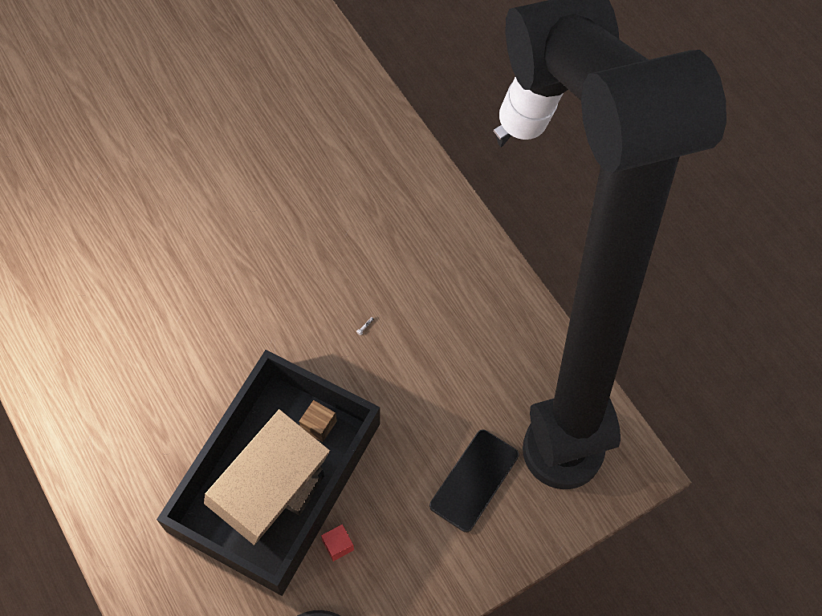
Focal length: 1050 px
**Can you measure the box at [266, 476] to the phone at [474, 480]? Measure in cm. Number only.**
33

**What's the camera's distance to the cube at [337, 542]? Measure in cm. Number only.**
153

**How do pixel [285, 565] and pixel [649, 52] compare, which is closer to the camera?**
pixel [285, 565]

**Need depth of the phone at [474, 480] from the camera. Measure in cm. Number only.**
160

**How far off is the cube at [337, 542] from pixel [328, 489]? Measure in cm. Number only.**
8

